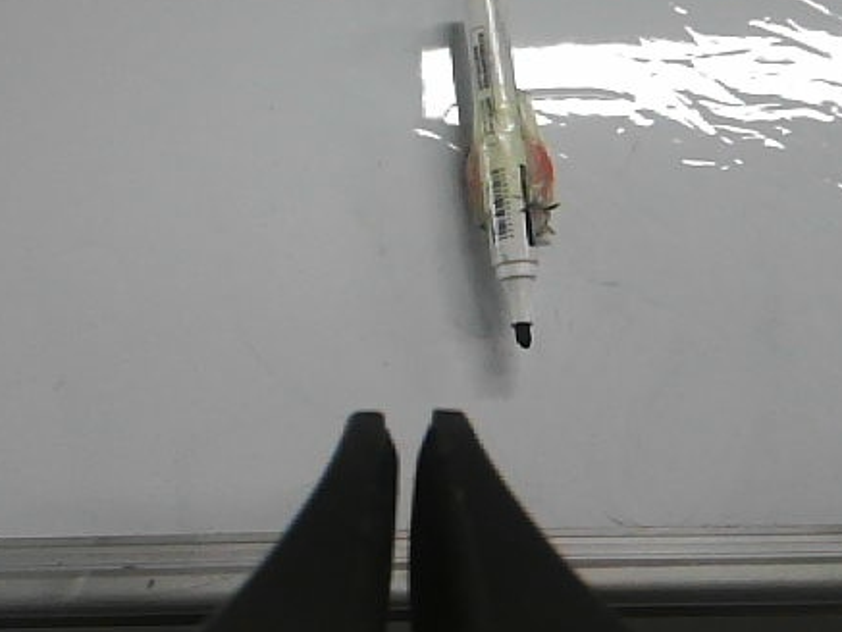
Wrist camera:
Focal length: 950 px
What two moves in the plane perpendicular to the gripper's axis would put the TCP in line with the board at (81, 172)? Left by 0.108 metres and down by 0.030 metres
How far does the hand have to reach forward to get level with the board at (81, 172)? 0.213 metres
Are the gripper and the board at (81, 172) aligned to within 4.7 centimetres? No
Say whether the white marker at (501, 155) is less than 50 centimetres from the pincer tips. Yes
